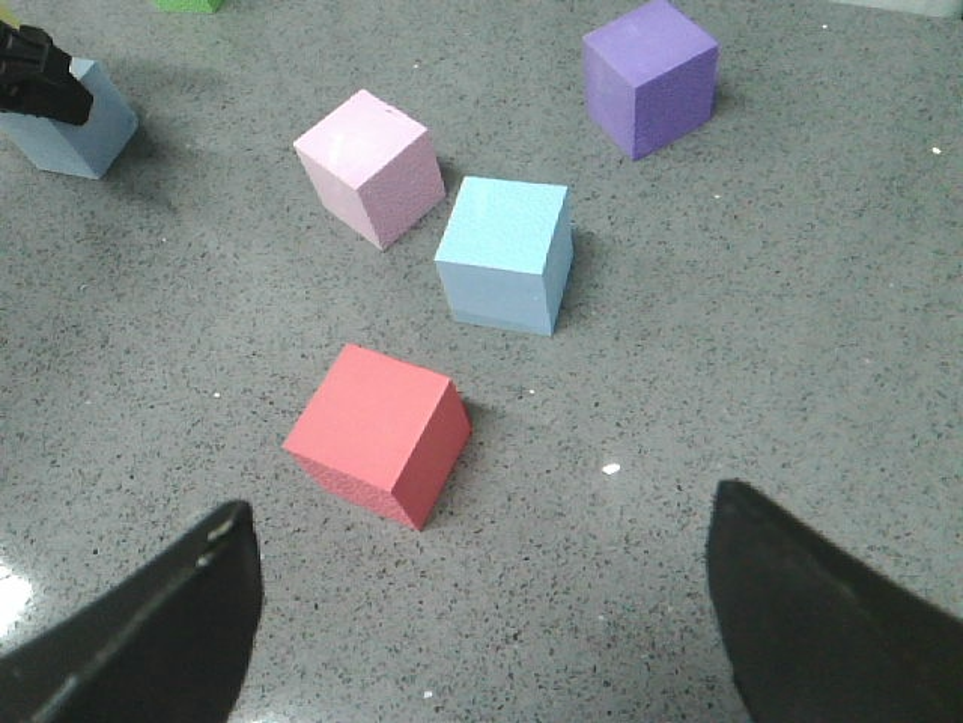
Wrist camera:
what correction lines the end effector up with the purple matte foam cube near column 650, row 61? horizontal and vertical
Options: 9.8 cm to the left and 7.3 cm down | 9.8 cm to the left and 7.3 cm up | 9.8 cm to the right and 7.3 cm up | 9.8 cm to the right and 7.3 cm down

9.8 cm to the right and 7.3 cm up

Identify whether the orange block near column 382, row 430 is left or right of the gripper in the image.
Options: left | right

left

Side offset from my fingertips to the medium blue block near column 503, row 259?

0.9 cm to the right.

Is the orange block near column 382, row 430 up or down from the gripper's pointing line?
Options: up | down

down

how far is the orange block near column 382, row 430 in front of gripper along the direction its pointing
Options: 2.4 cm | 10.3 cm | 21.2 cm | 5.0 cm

21.2 cm

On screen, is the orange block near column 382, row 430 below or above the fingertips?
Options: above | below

above

